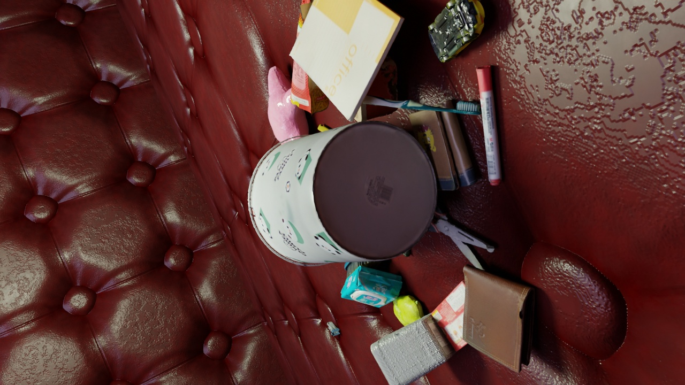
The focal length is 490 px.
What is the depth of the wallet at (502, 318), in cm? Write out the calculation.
Edge pixels: (466, 265), (518, 372)
True size ~ 16.3 cm
Size in pixels = sqrt((518 - 466)**2 + (372 - 265)**2) = 119 px
Distance from the camera = focal length * true size / size in pixels = 490 * 16.3 / 119 = 67.1 cm
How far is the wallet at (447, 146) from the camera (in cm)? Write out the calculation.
Edge pixels: (431, 111), (456, 189)
True size ~ 11.1 cm
Size in pixels = sqrt((456 - 431)**2 + (189 - 111)**2) = 82 px
Distance from the camera = focal length * true size / size in pixels = 490 * 11.1 / 82 = 66.3 cm
